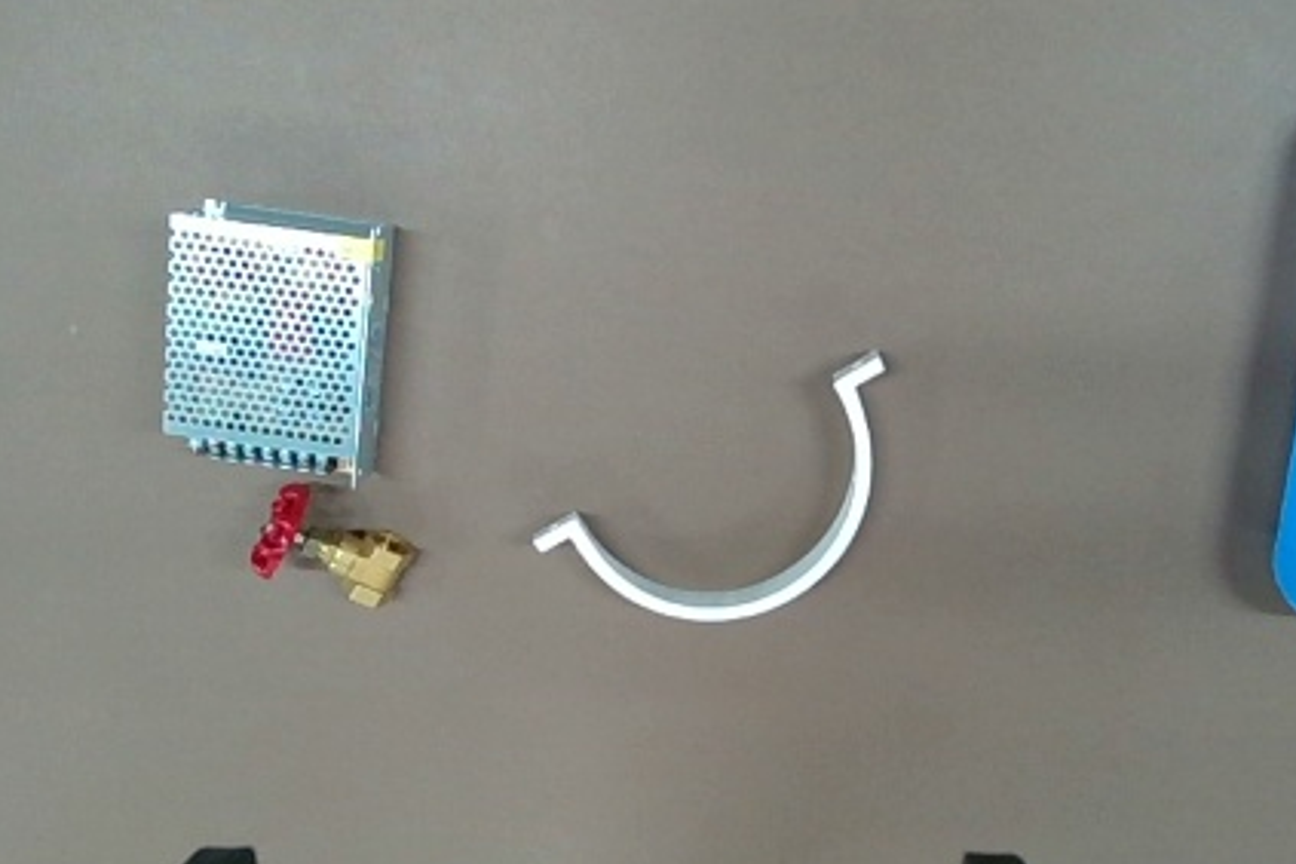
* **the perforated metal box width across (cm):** 10.5
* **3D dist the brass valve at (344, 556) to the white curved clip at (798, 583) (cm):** 23.4
